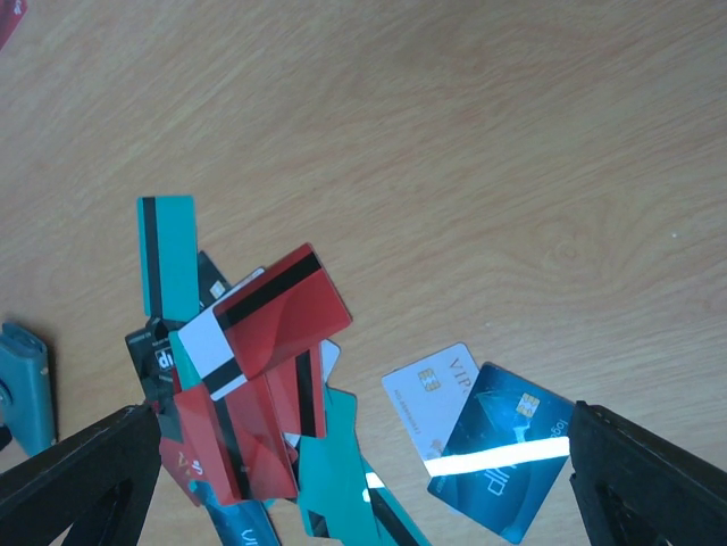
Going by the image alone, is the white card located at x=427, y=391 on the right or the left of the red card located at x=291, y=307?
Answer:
right
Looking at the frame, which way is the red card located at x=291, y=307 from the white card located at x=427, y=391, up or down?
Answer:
up
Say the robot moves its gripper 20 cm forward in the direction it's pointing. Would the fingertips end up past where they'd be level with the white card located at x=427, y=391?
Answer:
yes
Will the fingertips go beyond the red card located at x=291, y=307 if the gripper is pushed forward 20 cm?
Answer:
yes
